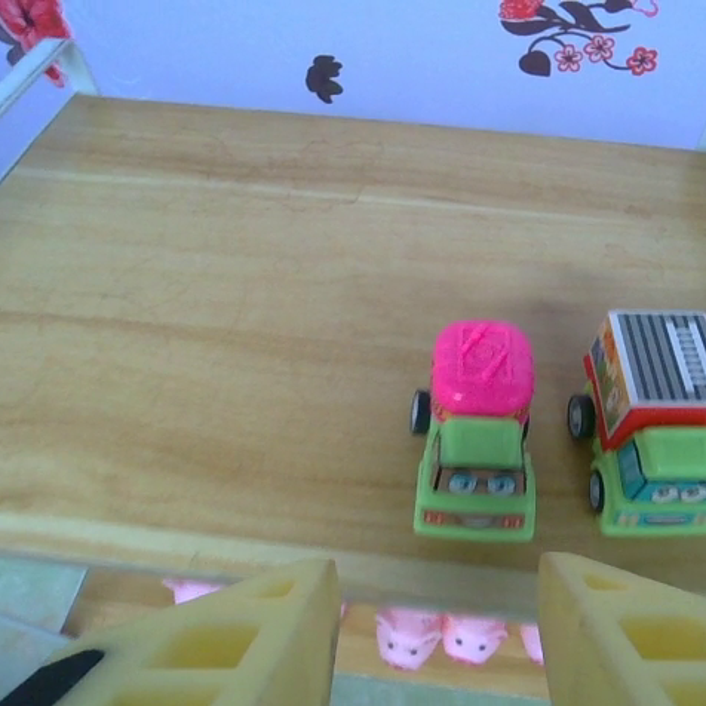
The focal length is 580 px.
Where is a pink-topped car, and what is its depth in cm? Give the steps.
Pixel: (475, 470)
Edge pixels: (471, 321), (474, 540)
Apparent size = sqrt((474 - 471)**2 + (540 - 321)**2) = 219 px
Real size ~ 5.5 cm
Depth = focal length * real size / apparent size = 580 * 5.5 / 219 = 14.6 cm
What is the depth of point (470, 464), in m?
0.132
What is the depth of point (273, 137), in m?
0.246
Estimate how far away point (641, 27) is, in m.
0.405
